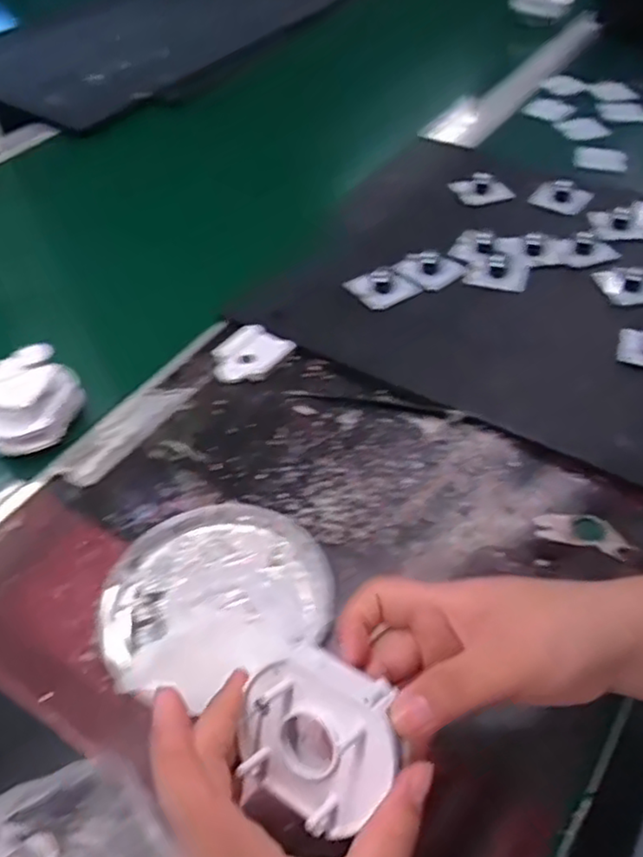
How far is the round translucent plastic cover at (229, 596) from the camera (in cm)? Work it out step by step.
Endpoints: (97, 608), (334, 608)
True size: about 13.8 cm
Size in the image = 334 - 97 = 237 px
Focal length: about 670 px
Distance from the camera = focal length * true size / size in the image = 670 * 13.8 / 237 = 39.0 cm
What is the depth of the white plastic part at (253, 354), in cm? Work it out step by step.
Endpoints: (219, 382), (275, 335)
True size: about 5.7 cm
Size in the image = sqrt((275 - 219)^2 + (382 - 335)^2) = 73 px
Distance from the camera = focal length * true size / size in the image = 670 * 5.7 / 73 = 52.3 cm
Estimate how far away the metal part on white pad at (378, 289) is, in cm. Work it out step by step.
Endpoints: (342, 286), (422, 291)
True size: about 6.8 cm
Size in the image = sqrt((422 - 342)^2 + (291 - 286)^2) = 80 px
Distance from the camera = focal length * true size / size in the image = 670 * 6.8 / 80 = 57.0 cm
